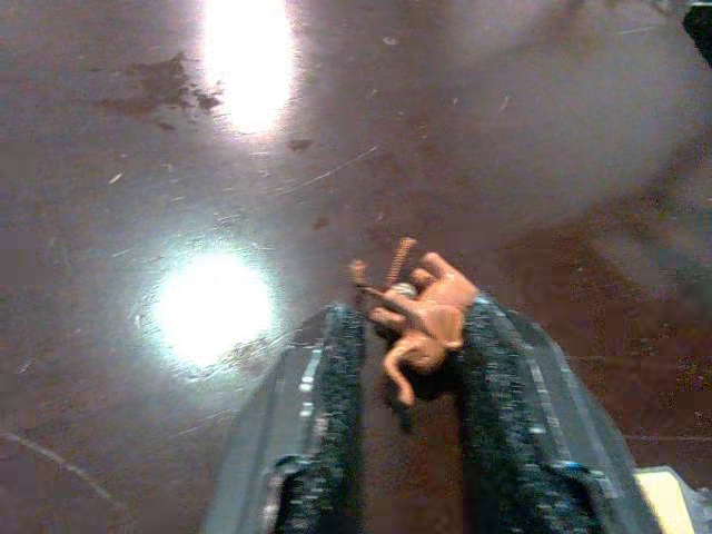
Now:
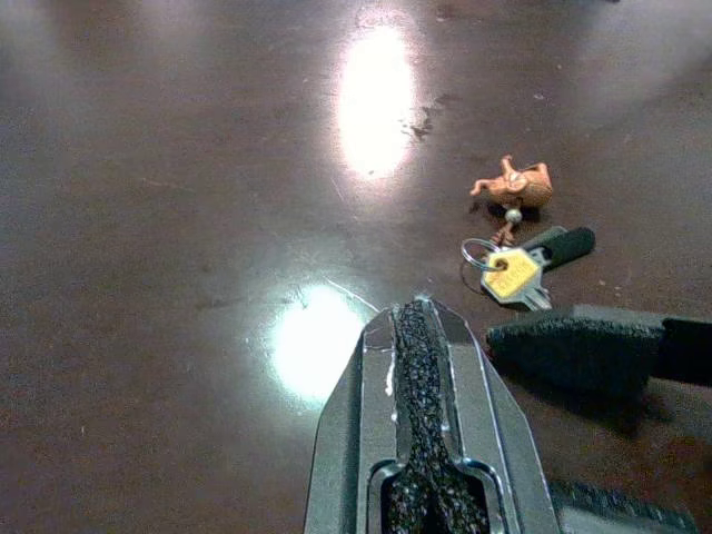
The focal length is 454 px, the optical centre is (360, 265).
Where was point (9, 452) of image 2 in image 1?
out of view
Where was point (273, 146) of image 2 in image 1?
out of view
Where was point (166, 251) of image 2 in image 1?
out of view
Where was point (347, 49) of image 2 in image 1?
out of view
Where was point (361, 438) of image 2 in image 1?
on the gripper
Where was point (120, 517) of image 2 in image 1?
out of view
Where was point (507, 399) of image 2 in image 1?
on the gripper
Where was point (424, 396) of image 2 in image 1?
on the gripper
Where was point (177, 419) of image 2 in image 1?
out of view
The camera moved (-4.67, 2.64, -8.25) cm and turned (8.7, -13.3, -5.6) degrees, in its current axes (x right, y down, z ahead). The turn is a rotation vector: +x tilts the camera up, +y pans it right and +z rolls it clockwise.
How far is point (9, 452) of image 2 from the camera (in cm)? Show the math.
In image 1: out of view, so can't triangulate
Estimated depth ≈ 13.4 cm
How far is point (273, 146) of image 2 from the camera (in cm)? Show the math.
In image 1: out of view, so can't triangulate
Estimated depth ≈ 22.8 cm
